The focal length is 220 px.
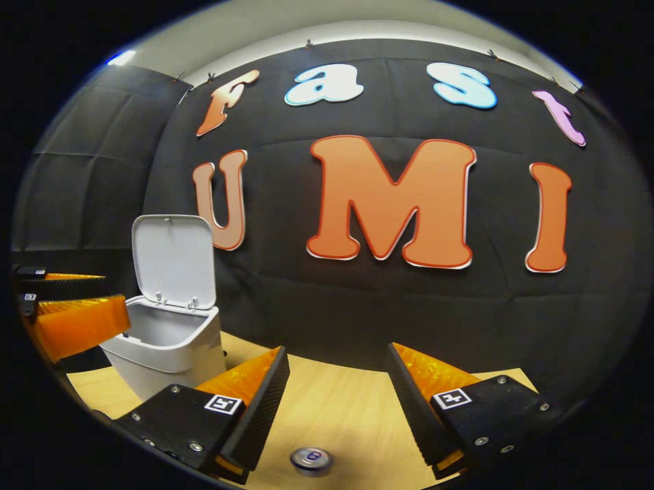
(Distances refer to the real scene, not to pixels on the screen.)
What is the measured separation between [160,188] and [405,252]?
95.3cm

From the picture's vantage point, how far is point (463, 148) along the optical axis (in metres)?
0.344

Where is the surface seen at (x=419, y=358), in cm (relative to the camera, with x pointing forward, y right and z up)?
(10.6, 5.6, -7.8)

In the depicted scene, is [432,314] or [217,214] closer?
[432,314]

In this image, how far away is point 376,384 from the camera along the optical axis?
1.480ft

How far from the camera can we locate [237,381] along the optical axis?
8.7 centimetres

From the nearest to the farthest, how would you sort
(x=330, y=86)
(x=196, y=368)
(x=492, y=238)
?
(x=196, y=368) < (x=492, y=238) < (x=330, y=86)

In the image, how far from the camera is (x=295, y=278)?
51.2cm

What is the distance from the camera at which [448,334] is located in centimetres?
42.1

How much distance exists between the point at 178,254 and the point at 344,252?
13.38 inches

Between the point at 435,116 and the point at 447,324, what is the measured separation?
0.541 m

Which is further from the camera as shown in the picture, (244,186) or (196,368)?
(244,186)

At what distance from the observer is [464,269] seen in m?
0.386

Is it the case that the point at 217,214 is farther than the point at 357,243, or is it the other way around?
the point at 217,214

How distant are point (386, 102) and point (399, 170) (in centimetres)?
21.4

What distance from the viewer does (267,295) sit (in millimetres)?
552

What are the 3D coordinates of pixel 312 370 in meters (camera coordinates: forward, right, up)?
(0.513, -0.042, -0.396)

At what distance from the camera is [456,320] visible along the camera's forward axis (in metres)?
0.409

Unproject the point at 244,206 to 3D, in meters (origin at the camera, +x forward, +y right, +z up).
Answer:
(0.521, -0.211, 0.112)

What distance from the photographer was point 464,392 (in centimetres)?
5.7

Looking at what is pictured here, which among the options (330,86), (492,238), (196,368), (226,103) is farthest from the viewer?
(226,103)

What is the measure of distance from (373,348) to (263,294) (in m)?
0.330

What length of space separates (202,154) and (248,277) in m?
0.494
